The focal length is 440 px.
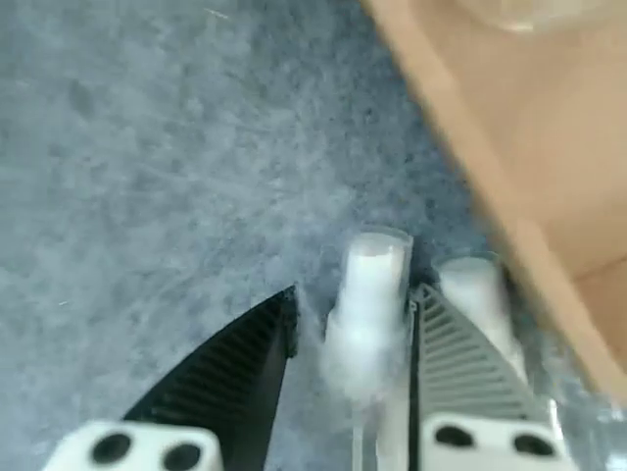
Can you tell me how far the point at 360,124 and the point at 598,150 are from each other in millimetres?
57

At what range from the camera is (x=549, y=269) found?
0.250 ft

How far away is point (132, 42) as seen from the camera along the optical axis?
0.112 m

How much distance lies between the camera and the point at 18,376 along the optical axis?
0.493 ft

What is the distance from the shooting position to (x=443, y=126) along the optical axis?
0.071 meters

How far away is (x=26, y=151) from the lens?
12.3 centimetres

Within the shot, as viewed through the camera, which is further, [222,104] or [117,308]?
[117,308]

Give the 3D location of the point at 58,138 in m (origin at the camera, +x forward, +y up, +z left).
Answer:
(0.121, 0.026, 0.069)

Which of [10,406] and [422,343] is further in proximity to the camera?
[10,406]

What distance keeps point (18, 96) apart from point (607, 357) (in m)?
0.150

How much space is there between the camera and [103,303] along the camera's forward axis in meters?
0.137

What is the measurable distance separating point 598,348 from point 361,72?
77 mm

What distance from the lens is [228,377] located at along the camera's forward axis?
97 mm

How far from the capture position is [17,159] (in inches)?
4.89

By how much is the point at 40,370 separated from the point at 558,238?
0.164 meters

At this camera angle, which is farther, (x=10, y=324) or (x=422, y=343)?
(x=10, y=324)

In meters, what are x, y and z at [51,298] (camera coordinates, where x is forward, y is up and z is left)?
(0.138, -0.020, 0.081)
